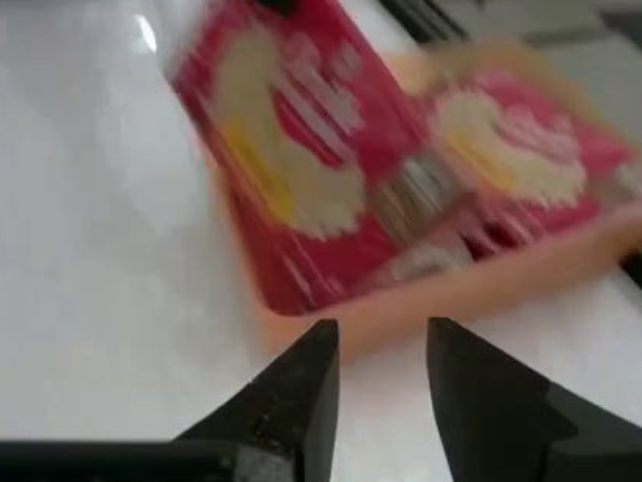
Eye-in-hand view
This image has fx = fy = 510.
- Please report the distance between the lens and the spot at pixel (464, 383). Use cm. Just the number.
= 8.0
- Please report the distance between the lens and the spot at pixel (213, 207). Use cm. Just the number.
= 33.9
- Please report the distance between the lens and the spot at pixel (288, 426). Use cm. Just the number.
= 6.1
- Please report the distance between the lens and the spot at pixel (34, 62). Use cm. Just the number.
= 42.6
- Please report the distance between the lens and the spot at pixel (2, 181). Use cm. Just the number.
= 33.8
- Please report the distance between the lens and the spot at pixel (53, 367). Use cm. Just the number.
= 25.9
